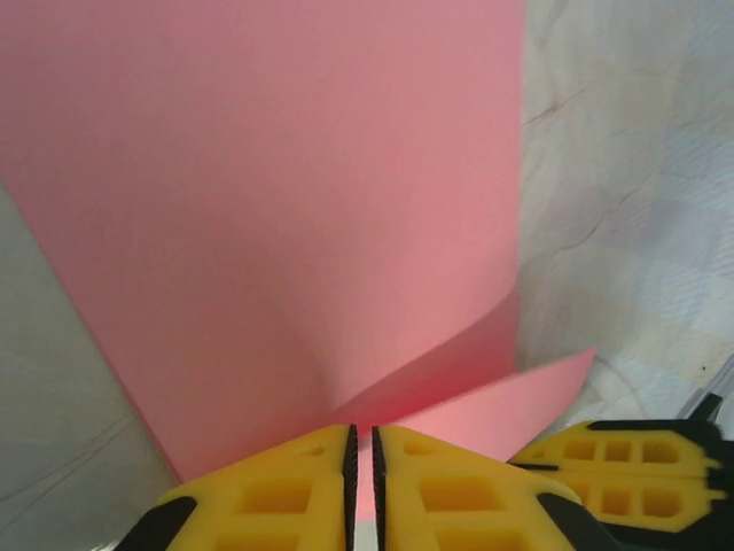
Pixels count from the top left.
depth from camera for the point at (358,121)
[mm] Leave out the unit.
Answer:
77
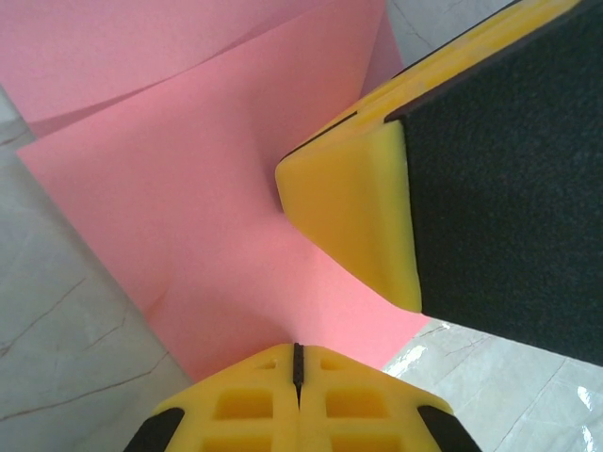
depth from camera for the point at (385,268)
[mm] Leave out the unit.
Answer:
65
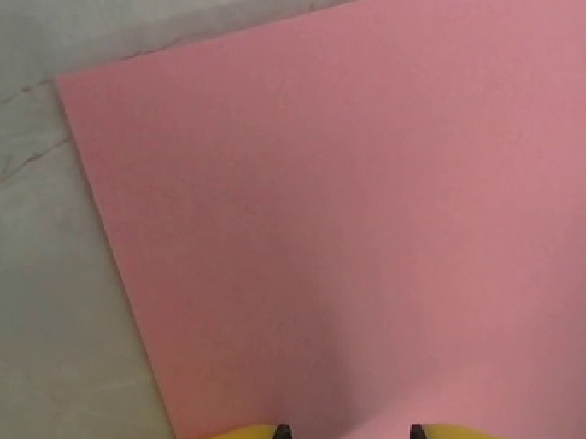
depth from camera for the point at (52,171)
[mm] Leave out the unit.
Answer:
75
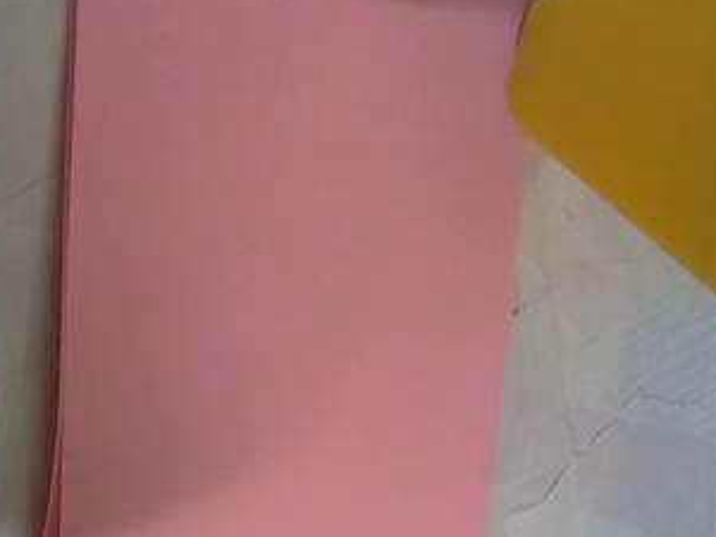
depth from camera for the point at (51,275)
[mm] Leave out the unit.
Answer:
87
